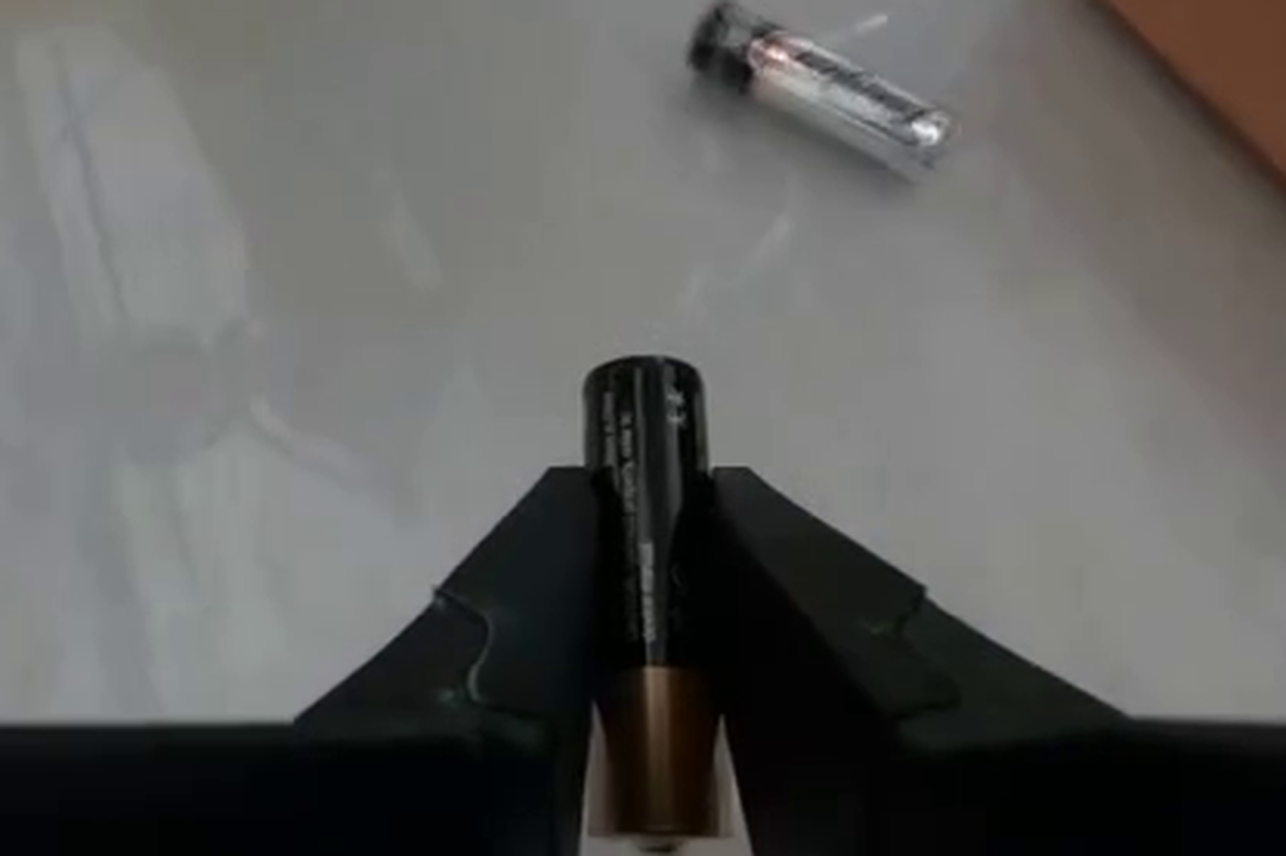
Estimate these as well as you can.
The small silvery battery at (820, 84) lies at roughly 7.6 in from the camera.
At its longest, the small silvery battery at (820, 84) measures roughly 2.0 in.
